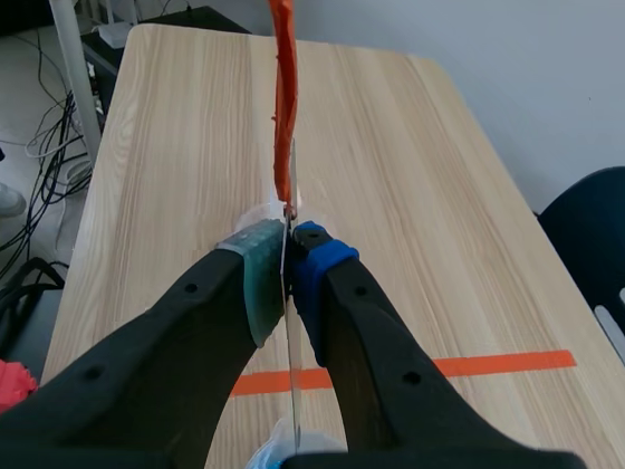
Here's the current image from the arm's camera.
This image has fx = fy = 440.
In this image, the depth of the surface at (376, 26) is roughly one hundred thirteen centimetres.
The surface at (90, 68) has a depth from the camera of one hundred seventeen centimetres.
From where the picture was taken, the surface at (459, 45) is about one hundred one centimetres away.
Comparing how far the surface at (101, 3) and the surface at (209, 27) are from the camera, the nearer is the surface at (209, 27).
The distance between the camera and the surface at (624, 334) comes out to sixty-three centimetres.
Relative to the camera, the surface at (366, 396) sits at a depth of seven centimetres.
The 3D distance between the surface at (90, 68) and the surface at (209, 27) comes to thirty-four centimetres.
